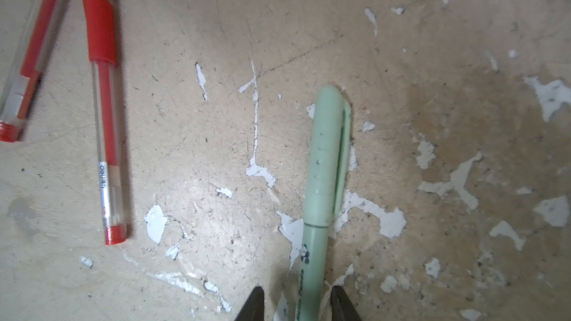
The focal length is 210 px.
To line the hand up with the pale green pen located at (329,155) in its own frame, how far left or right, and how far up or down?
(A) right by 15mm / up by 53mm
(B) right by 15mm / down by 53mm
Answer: A
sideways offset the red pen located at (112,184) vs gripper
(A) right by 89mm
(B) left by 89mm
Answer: B
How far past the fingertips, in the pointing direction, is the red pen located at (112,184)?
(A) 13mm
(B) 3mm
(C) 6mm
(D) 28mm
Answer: D
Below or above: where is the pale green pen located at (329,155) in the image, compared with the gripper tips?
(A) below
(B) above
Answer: B
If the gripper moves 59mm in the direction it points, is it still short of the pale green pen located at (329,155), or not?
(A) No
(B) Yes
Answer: A
